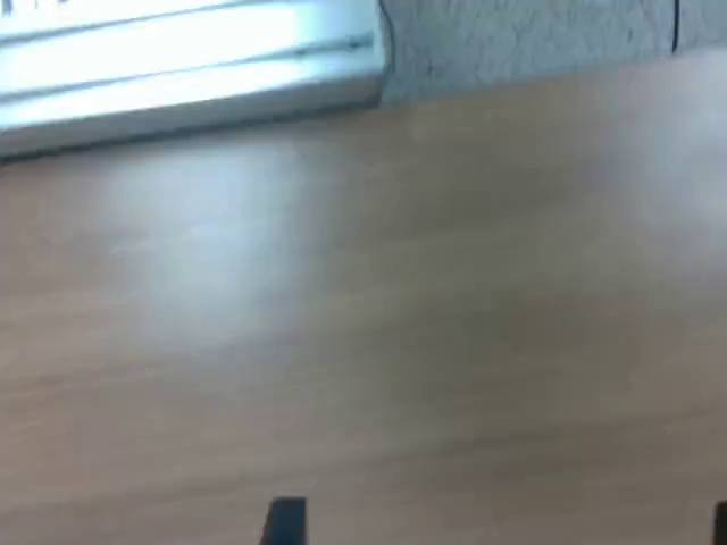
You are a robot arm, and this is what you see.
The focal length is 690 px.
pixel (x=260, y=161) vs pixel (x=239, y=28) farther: pixel (x=260, y=161)
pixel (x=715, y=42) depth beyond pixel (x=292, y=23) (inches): 32.5
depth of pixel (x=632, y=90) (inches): 17.2
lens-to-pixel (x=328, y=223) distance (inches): 17.1
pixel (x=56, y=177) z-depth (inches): 17.0
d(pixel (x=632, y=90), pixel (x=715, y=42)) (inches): 36.4
